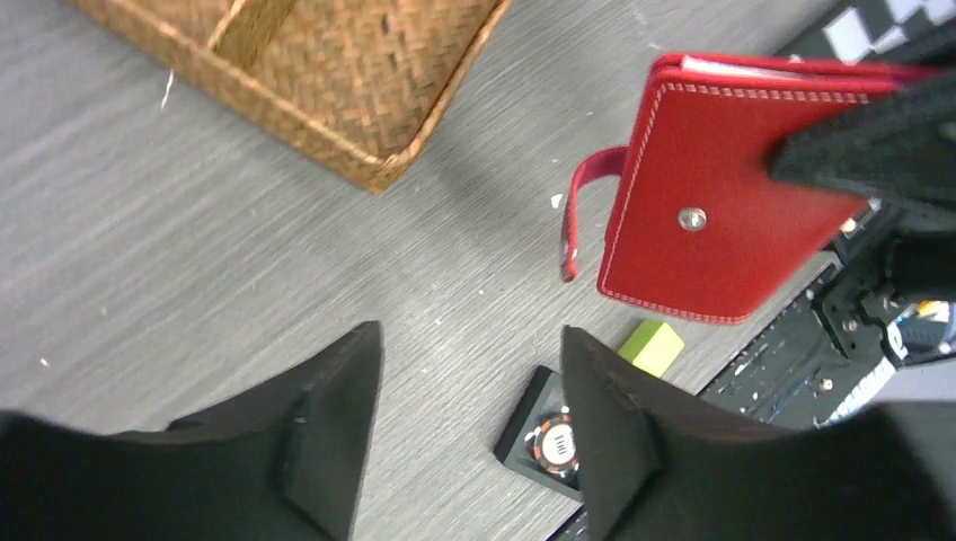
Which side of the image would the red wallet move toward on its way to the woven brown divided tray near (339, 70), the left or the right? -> Left.
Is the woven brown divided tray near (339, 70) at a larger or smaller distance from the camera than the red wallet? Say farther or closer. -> Farther.
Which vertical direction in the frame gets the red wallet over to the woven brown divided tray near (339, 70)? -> Up.
